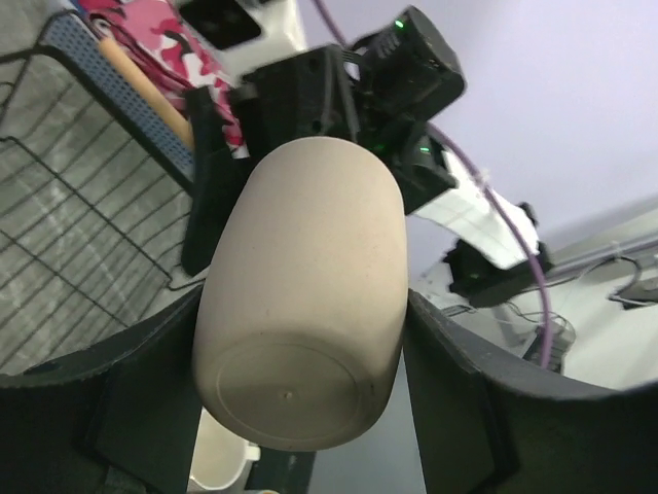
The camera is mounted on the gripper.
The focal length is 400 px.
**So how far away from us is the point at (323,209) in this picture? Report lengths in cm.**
12.6 cm.

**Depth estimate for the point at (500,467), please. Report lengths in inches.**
2.6 in.

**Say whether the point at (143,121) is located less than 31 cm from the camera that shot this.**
No.

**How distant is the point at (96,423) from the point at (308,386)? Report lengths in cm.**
5.5 cm.

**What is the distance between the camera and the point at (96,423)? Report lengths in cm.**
6.6 cm.

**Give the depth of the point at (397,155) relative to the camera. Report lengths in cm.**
31.9 cm.

